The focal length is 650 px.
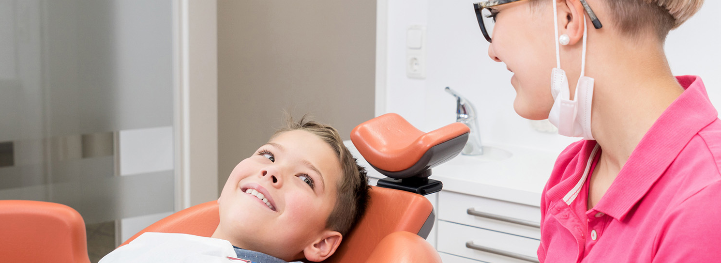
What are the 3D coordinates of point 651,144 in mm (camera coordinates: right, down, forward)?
(359, 16, 825)

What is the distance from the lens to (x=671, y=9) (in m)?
0.84

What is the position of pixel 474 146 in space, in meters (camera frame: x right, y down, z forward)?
(0.41, 0.06, 2.36)

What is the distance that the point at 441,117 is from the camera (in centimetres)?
256

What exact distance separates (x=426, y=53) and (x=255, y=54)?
932 mm

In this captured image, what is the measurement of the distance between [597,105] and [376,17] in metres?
2.15

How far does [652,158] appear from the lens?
0.82 meters

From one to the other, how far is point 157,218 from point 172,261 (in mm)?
1654

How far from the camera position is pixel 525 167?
215 cm

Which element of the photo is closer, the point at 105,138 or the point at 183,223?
the point at 183,223

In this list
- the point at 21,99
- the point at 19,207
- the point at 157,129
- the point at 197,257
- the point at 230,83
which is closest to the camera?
the point at 197,257

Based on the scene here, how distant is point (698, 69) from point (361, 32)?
1.44 m

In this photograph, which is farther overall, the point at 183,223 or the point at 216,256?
the point at 183,223

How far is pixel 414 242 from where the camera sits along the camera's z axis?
1.22 meters

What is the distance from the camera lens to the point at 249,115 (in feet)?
10.4

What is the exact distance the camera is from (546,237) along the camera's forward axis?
1.13 metres

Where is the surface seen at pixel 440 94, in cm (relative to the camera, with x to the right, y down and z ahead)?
(31, -14, 256)

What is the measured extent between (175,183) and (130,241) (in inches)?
55.7

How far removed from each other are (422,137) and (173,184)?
1722 mm

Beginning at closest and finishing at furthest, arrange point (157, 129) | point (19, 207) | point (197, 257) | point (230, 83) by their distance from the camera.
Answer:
point (197, 257)
point (19, 207)
point (157, 129)
point (230, 83)

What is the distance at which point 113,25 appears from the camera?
2511mm

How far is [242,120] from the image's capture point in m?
3.19

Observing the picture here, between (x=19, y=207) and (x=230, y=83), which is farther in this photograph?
(x=230, y=83)
